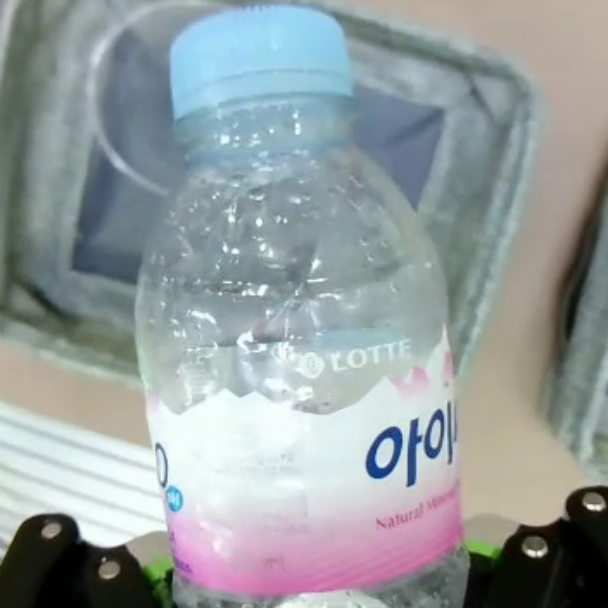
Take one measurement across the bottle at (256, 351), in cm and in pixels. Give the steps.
Real span ≈ 5.5 cm
Endpoints: (139, 362), (445, 334)
Apparent span = √((445 - 139)² + (362 - 334)²) = 307 px
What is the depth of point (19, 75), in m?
0.315
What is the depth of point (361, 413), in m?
0.099
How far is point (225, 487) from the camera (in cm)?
10.0
